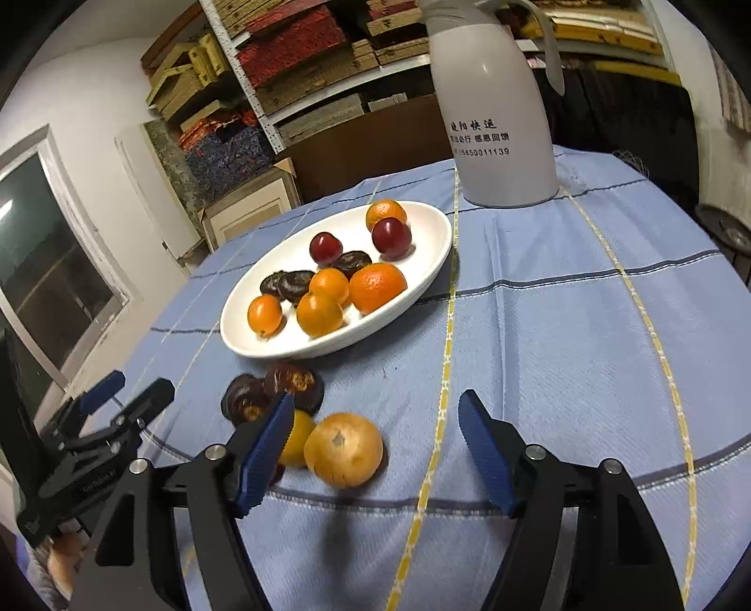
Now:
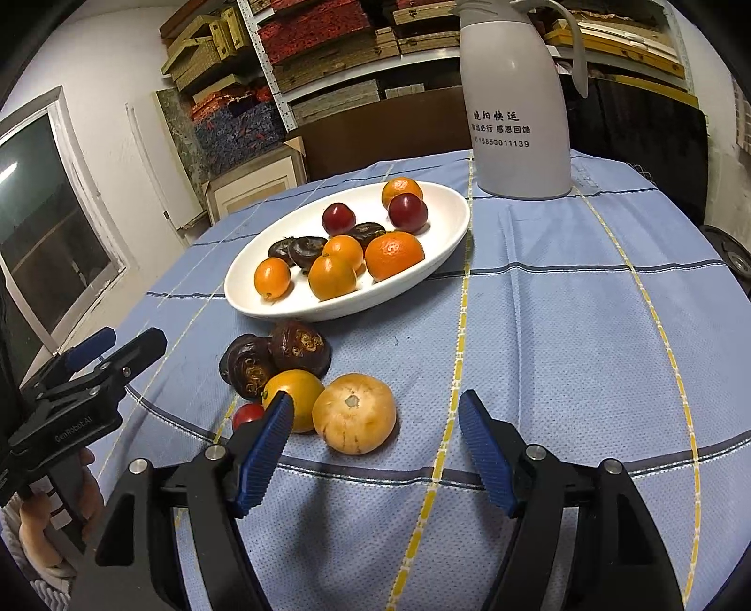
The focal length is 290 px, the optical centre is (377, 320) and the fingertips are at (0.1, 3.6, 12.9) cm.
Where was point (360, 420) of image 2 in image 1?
[346, 457]
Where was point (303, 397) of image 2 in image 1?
[295, 437]
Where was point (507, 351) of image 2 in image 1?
[492, 377]
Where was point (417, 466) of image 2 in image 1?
[405, 495]
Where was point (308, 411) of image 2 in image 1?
[300, 450]
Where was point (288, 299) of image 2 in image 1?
[282, 334]
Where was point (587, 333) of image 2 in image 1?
[576, 351]
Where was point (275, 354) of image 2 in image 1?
[269, 395]
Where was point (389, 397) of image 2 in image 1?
[375, 434]
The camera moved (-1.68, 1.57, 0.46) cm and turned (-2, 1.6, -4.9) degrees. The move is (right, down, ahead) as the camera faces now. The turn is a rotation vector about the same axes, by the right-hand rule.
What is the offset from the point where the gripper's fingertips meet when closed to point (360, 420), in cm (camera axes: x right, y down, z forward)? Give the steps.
Match in image 1: (346, 457)
Lens distortion: too large to triangulate
Depth by eye ≈ 12.8 cm
Right of the camera ≈ -0.8 cm
Down from the camera ≈ 4.6 cm
Offset = (right, down, depth) − fingertips = (-0.8, 4.6, 12.8) − (0.1, 3.6, 12.9) = (-0.9, 1.0, -0.1) cm
Between the fingers? yes
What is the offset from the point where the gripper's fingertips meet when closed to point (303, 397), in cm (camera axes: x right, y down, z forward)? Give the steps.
Match in image 1: (295, 437)
Lens distortion: too large to triangulate
Depth by eye ≈ 14.8 cm
Right of the camera ≈ -4.0 cm
Down from the camera ≈ 4.2 cm
Offset = (right, down, depth) − fingertips = (-4.0, 4.2, 14.8) − (0.1, 3.6, 12.9) = (-4.1, 0.6, 1.9) cm
Between the fingers? no
